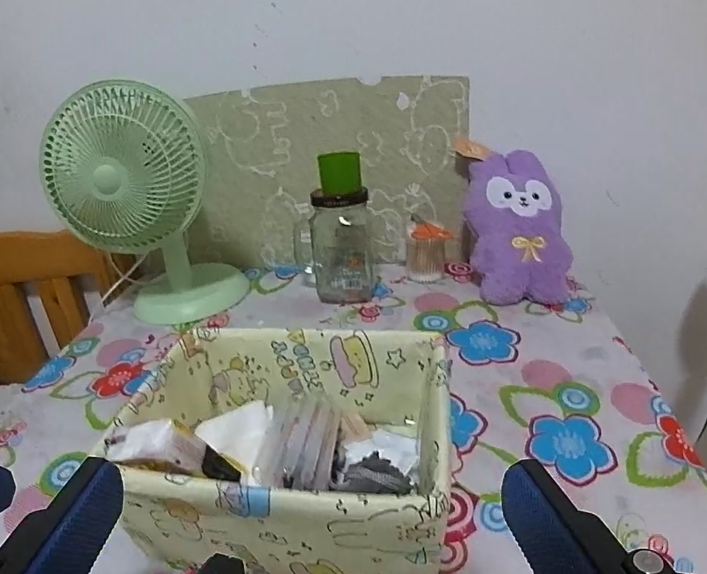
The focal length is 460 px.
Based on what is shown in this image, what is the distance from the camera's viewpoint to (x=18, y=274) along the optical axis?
73.3 cm

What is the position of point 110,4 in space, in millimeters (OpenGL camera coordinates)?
(-369, 467, -559)

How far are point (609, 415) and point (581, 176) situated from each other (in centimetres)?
41.4

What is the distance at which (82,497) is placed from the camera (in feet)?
0.261

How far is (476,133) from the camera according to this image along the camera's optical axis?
630mm

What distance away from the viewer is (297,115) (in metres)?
0.638

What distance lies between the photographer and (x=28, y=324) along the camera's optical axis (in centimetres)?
79.3

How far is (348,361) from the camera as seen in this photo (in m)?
0.331

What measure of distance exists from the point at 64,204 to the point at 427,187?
501 millimetres

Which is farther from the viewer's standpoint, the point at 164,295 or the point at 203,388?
the point at 164,295

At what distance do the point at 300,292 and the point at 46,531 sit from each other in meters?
0.567

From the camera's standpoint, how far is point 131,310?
2.039 ft

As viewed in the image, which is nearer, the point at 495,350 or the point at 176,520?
the point at 176,520

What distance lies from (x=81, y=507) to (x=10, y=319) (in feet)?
3.197

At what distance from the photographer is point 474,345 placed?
483mm

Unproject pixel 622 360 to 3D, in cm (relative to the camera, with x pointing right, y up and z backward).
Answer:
(29.6, -7.3, -43.6)

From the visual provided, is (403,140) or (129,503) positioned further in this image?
(403,140)

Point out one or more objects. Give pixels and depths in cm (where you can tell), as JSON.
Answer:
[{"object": "cotton-swab pot", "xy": [424, 257], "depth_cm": 62.3}, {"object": "green desk fan", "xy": [125, 184], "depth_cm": 45.3}, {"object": "cream cartoon-print fabric basket", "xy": [359, 530], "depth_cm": 19.4}, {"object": "purple plush rabbit", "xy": [519, 226], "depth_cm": 55.4}, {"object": "glass mug jar", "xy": [341, 245]}]
